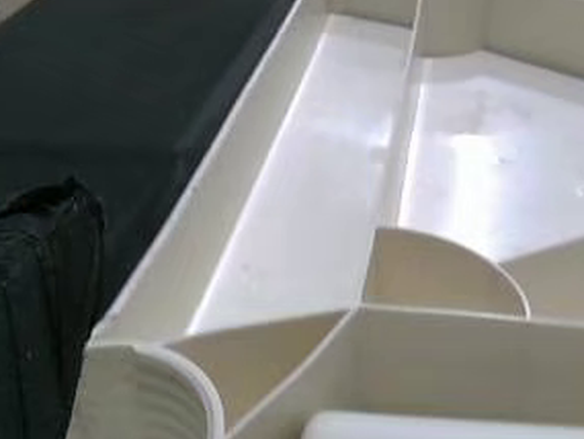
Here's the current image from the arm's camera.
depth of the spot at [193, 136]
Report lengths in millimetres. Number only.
297
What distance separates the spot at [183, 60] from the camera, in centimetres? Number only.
35.2
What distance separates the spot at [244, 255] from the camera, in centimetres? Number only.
21.8
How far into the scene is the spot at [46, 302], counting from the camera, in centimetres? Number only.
8.7
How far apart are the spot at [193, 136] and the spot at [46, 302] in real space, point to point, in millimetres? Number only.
214
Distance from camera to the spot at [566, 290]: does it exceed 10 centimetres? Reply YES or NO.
YES
